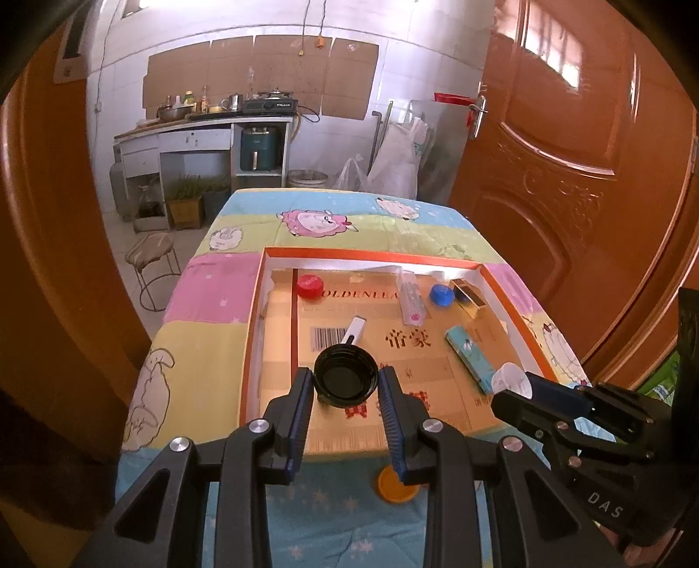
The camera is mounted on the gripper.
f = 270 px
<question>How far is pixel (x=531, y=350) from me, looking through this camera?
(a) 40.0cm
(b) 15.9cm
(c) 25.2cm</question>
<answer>(c)</answer>
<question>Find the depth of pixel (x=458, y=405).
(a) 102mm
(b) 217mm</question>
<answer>(b)</answer>
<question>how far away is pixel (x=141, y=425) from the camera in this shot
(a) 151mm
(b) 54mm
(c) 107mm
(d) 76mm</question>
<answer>(a)</answer>
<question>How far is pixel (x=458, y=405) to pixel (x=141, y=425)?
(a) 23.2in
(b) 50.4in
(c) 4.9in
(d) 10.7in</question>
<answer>(d)</answer>
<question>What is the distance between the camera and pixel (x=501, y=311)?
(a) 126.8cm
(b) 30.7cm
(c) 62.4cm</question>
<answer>(b)</answer>
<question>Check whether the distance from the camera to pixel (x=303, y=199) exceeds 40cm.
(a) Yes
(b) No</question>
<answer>(a)</answer>
